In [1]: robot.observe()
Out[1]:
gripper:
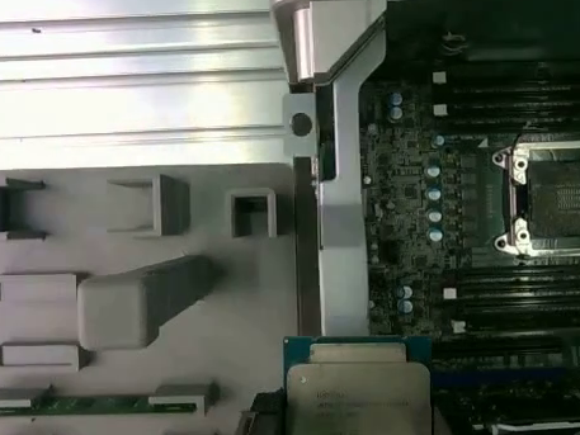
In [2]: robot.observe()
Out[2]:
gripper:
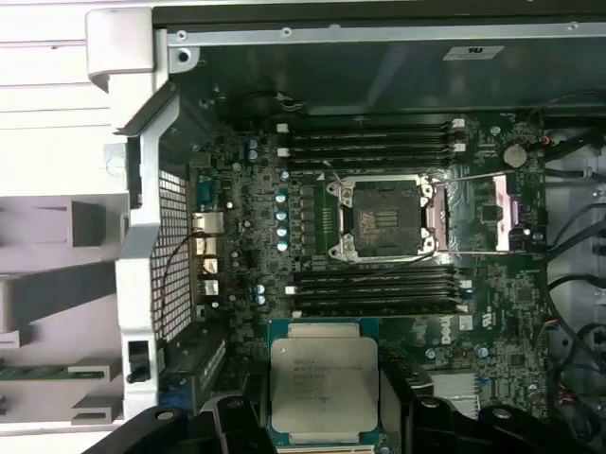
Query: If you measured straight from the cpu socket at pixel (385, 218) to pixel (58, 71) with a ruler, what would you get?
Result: 12.9 inches.
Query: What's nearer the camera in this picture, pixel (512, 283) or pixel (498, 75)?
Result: Pixel (498, 75).
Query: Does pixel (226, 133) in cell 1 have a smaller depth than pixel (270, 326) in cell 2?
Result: No.
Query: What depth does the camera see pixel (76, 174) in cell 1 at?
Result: 13.8 inches.
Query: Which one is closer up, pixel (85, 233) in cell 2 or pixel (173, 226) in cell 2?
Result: Pixel (173, 226) in cell 2.
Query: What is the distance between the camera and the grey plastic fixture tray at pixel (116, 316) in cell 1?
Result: 8.1 inches.
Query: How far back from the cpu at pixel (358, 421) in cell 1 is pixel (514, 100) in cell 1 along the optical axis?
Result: 6.8 inches.
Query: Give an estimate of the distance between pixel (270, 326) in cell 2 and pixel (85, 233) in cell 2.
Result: 9.7 inches.
